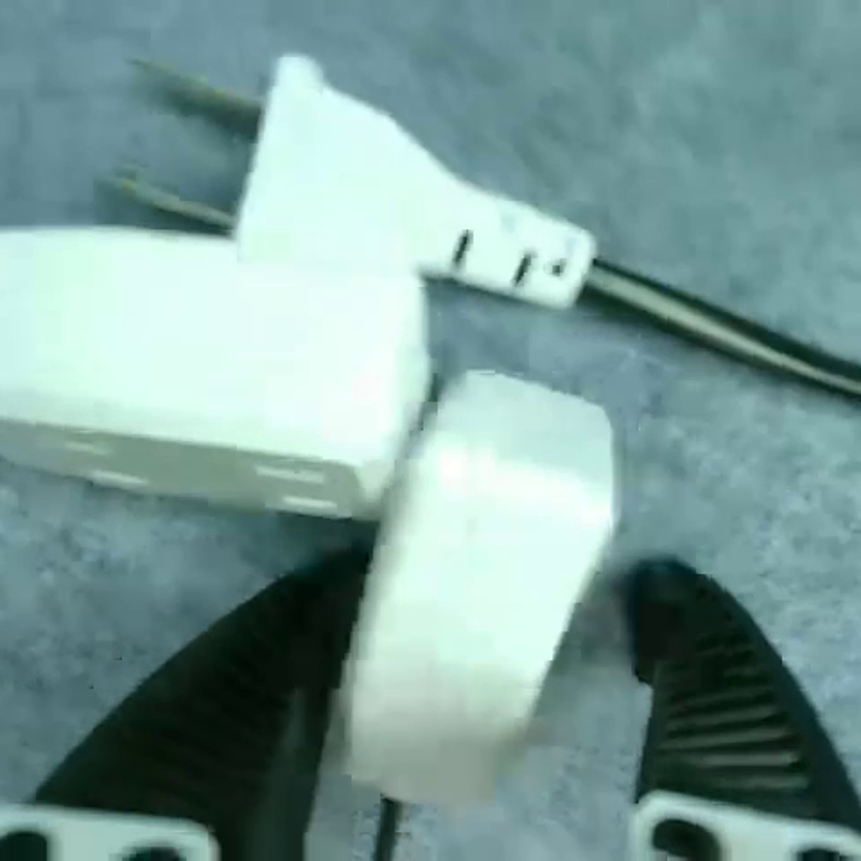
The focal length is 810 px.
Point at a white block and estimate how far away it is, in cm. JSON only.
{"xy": [481, 522], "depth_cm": 9.9}
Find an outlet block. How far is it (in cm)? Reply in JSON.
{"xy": [158, 366], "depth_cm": 9.3}
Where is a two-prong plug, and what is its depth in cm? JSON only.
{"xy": [372, 189], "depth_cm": 9.7}
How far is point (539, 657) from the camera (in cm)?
10.7
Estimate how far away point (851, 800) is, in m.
0.080
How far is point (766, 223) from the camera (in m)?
0.109
